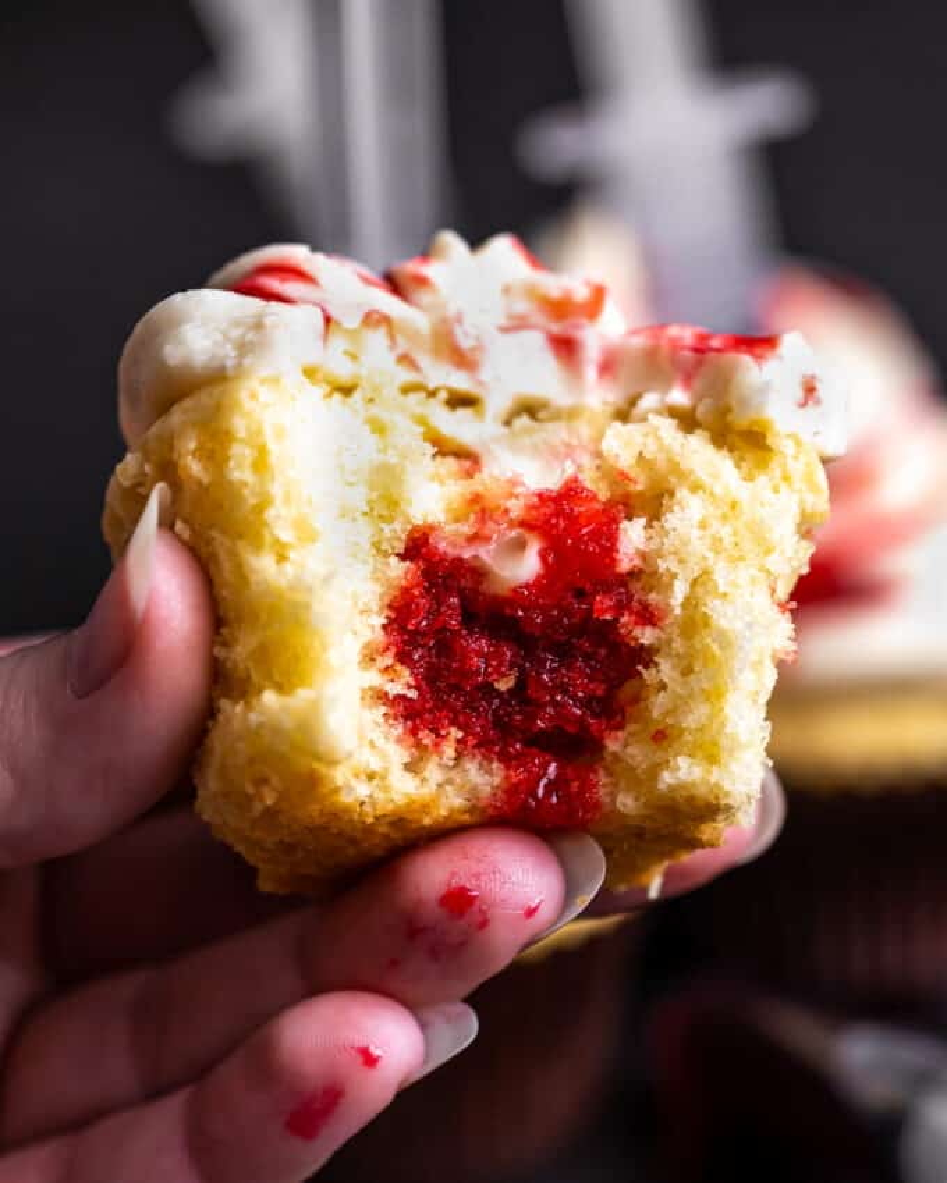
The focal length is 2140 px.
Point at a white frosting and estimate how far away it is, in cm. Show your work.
Location: (464, 343)
Opposite edges: (146, 315), (832, 376)
Size in the image = √((832 - 146)² + (376 - 315)²) = 689 px
Physical size ≈ 6.3 cm
Depth = focal length · physical size / size in the image = 2140 · 6.3 / 689 = 19.6 cm
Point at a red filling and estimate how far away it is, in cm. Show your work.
Location: (524, 653)
Opposite edges: (518, 820), (529, 494)
Size in the image = √((529 - 518)² + (820 - 494)²) = 326 px
Physical size ≈ 2.9 cm
Depth = focal length · physical size / size in the image = 2140 · 2.9 / 326 = 19.0 cm
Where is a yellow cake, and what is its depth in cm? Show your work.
Location: (472, 550)
Opposite edges: (121, 422), (790, 650)
Size in the image = √((790 - 121)² + (650 - 422)²) = 707 px
Physical size ≈ 6.3 cm
Depth = focal length · physical size / size in the image = 2140 · 6.3 / 707 = 19.1 cm
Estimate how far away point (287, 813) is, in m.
0.186
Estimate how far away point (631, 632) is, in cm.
19.1
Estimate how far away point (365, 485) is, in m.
0.189
